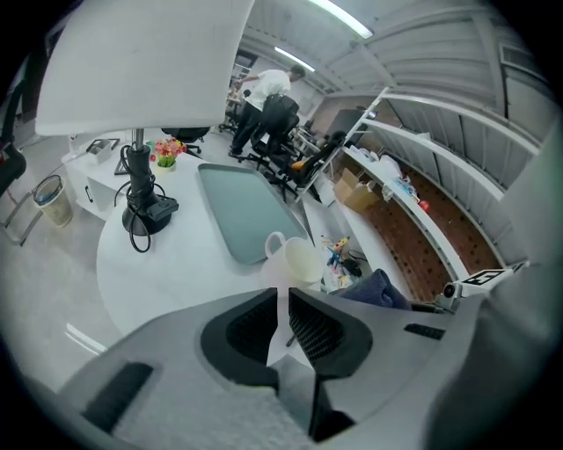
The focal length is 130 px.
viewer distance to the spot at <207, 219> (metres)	0.26
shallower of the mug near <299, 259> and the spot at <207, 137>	mug near <299, 259>
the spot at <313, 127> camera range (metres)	3.66
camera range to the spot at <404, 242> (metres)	1.06
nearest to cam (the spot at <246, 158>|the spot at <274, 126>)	spot at <274, 126>
